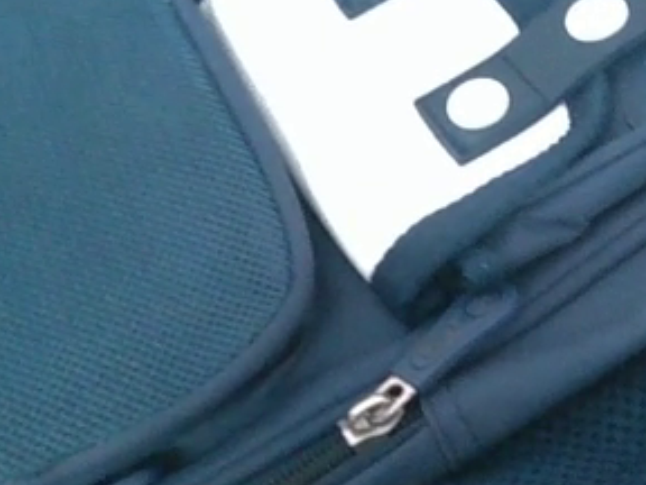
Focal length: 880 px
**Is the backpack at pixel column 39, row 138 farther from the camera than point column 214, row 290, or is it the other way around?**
backpack at pixel column 39, row 138

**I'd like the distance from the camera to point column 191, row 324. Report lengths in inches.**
7.3

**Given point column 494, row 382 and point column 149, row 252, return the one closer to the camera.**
point column 494, row 382

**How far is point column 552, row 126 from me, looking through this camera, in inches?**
7.5

